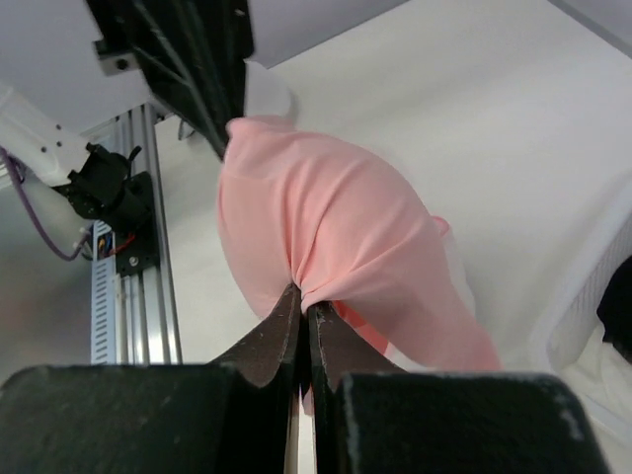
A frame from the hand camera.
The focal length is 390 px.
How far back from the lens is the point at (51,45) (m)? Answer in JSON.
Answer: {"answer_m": 0.669}
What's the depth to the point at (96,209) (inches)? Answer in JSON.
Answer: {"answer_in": 21.1}
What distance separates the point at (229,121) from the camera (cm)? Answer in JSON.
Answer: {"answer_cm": 15.5}
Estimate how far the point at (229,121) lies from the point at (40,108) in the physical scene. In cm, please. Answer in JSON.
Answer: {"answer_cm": 80.1}
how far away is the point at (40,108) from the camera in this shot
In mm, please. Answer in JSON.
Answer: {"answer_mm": 744}
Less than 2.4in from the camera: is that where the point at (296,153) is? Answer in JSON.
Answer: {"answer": false}
